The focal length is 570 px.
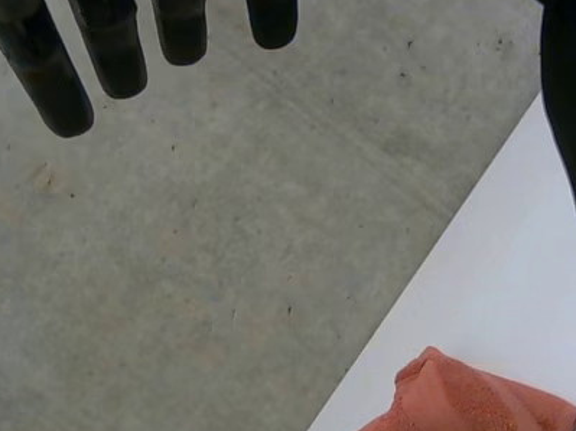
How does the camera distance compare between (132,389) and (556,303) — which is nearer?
(556,303)

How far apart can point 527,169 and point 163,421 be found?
48.2cm

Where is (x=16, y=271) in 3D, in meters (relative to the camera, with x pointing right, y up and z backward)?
(-0.298, -0.062, -0.618)

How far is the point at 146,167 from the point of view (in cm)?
64.4

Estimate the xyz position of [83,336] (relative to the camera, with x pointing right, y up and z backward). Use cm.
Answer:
(-22.9, -13.6, -62.4)

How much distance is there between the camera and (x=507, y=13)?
0.720 metres

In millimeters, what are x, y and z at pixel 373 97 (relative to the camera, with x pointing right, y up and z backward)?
(102, 141, -689)

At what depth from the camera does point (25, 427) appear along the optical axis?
60.9 cm

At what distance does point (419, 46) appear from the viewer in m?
0.701

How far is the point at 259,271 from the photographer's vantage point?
65.7 centimetres

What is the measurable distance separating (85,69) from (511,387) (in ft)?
1.768

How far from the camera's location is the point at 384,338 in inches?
24.64

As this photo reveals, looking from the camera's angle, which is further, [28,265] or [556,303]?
[28,265]

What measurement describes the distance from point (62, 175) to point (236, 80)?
222 millimetres

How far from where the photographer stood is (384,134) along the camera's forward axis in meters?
0.688

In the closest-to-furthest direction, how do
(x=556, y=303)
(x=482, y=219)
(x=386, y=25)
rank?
(x=556, y=303), (x=482, y=219), (x=386, y=25)

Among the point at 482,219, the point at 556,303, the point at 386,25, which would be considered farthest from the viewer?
the point at 386,25

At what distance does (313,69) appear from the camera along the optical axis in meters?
0.680

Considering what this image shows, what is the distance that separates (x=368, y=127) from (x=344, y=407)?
0.326 meters

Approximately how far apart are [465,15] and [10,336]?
654mm

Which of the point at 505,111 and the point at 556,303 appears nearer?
the point at 556,303

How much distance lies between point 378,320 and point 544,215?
0.257 meters

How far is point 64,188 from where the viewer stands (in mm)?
630
